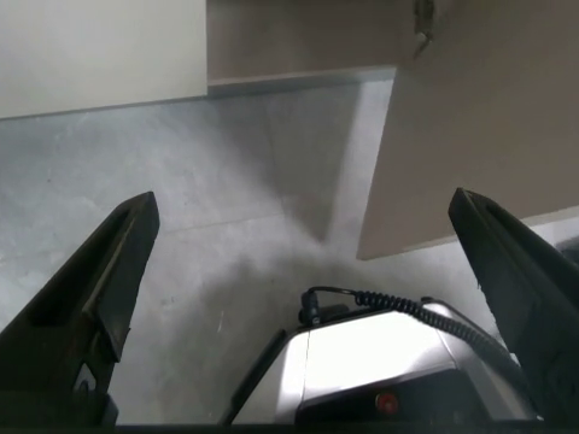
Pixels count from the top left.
Do you think point (425, 316) or point (134, 157) is closer to the camera? Point (425, 316)
What is the depth value of point (256, 176) (millimetres)? 814 mm
Can you tell how far point (19, 162) is from the camera (millimetres)? 712 mm
Which is closer to the camera if you compare point (237, 315) and point (56, 60)? Point (56, 60)
